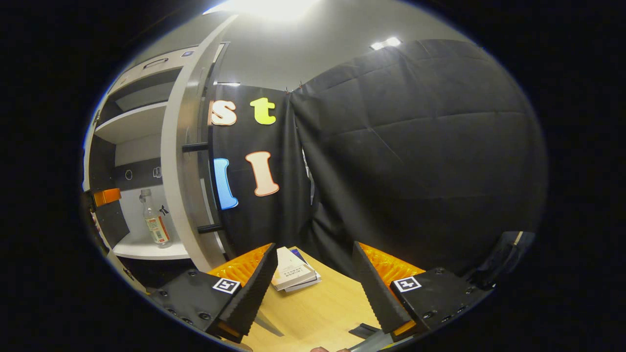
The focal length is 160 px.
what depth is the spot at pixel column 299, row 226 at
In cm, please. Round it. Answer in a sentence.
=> The z-distance from the camera to the spot at pixel column 299, row 226 is 101 centimeters.
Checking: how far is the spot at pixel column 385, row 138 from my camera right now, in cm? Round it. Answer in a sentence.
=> From the lens, the spot at pixel column 385, row 138 is about 65 centimeters away.
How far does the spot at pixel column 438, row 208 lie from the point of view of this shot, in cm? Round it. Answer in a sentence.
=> The estimated depth of the spot at pixel column 438, row 208 from the camera is 51 centimeters.
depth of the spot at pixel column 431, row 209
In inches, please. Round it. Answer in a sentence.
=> The spot at pixel column 431, row 209 lies at roughly 21 inches from the camera.
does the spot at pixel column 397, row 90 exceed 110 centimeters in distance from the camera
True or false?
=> false
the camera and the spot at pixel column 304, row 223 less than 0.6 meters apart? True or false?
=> false
